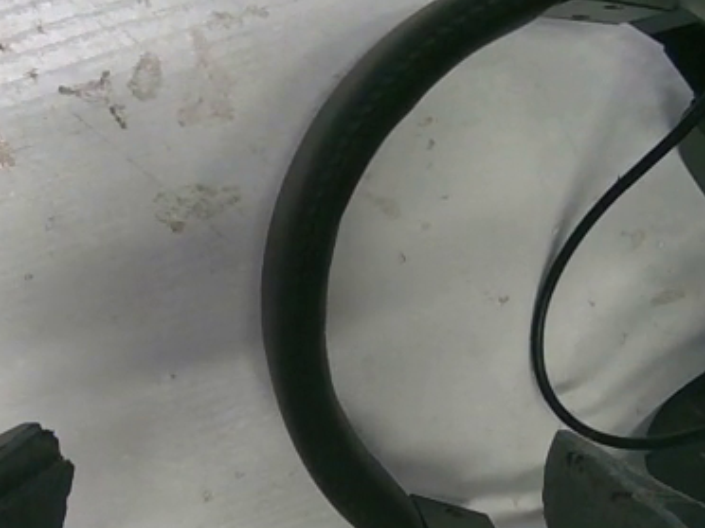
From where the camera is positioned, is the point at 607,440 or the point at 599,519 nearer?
the point at 599,519

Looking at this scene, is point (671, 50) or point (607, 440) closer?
point (671, 50)

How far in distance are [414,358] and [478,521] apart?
49 mm

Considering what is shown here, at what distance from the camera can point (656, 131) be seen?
0.244 m

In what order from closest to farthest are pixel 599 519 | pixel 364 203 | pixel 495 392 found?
1. pixel 599 519
2. pixel 364 203
3. pixel 495 392

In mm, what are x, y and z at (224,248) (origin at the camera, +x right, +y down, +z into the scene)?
(-33, -4, 214)

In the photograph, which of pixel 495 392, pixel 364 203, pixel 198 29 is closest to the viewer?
pixel 198 29

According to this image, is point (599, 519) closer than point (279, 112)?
Yes

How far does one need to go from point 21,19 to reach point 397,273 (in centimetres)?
11.2

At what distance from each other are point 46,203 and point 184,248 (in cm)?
3.5

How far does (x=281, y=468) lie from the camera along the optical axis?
231 mm

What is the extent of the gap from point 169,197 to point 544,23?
0.110 metres

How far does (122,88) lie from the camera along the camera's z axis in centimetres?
20.0

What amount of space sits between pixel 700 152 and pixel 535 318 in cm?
6.3

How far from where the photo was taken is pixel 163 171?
0.206 metres

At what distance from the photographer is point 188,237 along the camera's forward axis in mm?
211

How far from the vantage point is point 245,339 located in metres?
0.220

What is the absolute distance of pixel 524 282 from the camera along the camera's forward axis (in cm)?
24.1

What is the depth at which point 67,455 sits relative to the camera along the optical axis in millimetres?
212

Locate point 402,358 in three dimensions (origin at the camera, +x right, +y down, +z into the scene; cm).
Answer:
(1.4, 2.7, 23.5)

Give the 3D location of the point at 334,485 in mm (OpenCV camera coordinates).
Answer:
(-4, 55, 200)

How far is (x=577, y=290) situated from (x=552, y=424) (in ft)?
0.141

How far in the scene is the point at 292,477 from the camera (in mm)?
232
